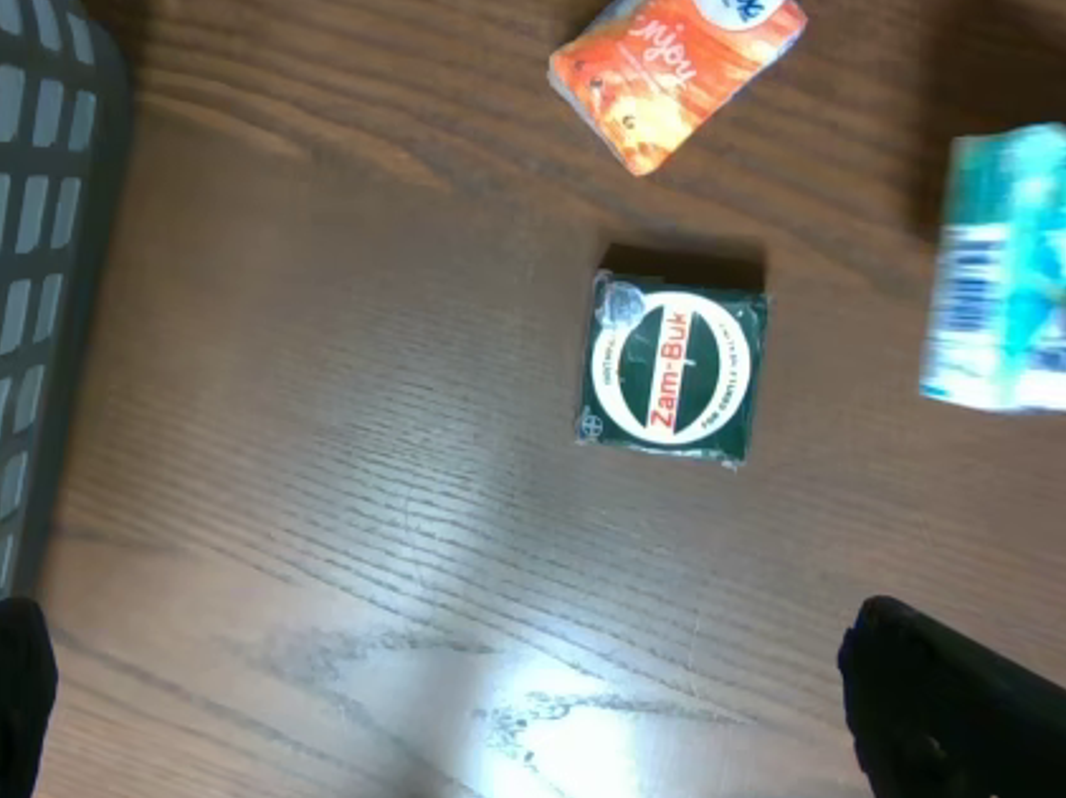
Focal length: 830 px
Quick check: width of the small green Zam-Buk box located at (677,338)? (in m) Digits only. 0.060
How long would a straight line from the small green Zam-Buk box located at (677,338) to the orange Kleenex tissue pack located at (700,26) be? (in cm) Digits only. 10.5
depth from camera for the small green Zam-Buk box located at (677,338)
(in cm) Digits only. 29.4
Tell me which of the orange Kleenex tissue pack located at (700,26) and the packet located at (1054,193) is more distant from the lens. orange Kleenex tissue pack
